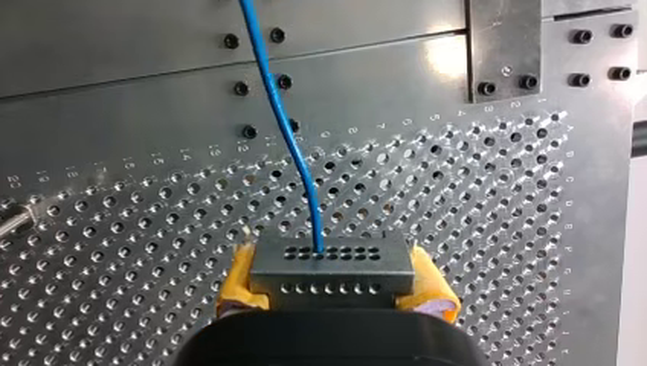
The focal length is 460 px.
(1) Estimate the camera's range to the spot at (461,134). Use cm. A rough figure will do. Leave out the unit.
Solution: 34
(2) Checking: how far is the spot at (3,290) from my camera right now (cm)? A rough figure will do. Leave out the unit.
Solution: 34
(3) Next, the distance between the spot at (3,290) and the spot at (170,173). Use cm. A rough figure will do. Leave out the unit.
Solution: 16
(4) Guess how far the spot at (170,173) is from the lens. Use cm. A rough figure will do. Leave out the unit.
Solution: 33
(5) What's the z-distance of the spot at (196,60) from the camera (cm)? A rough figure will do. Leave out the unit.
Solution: 31
